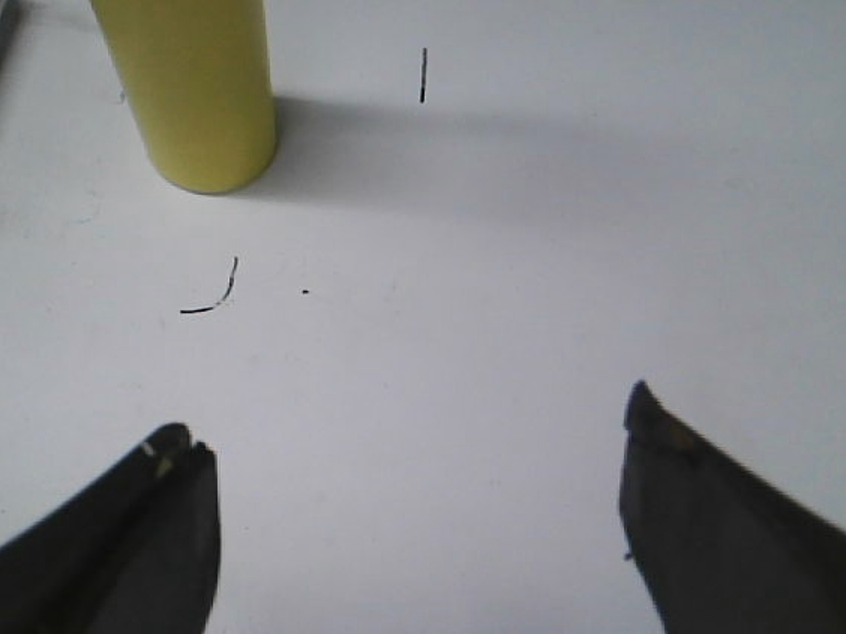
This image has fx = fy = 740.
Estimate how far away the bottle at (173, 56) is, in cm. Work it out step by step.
Physical span: about 6.0 cm
Edges: (114, 63), (266, 46)
Span in pixels = sqrt((266 - 114)^2 + (63 - 46)^2) = 153 px
Distance = focal length * physical span / span in pixels = 740 * 6.0 / 153 = 29.0 cm
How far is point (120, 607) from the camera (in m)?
0.084
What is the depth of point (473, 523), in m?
0.307
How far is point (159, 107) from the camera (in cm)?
30.6
